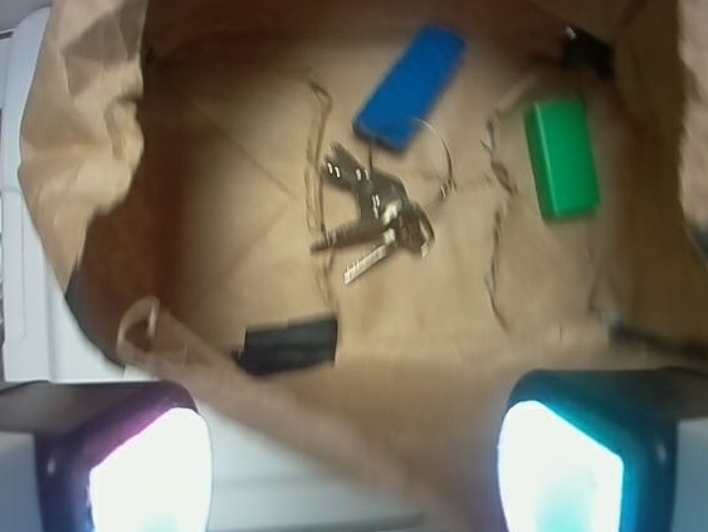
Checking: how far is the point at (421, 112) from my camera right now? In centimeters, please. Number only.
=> 21.6
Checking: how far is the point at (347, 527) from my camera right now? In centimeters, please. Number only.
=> 21.9
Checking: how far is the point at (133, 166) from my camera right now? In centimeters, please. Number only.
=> 11.5
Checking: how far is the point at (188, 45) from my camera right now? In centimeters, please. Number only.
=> 21.2
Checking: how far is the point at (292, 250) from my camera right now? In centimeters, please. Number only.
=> 22.3
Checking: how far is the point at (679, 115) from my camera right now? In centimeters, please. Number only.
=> 14.5
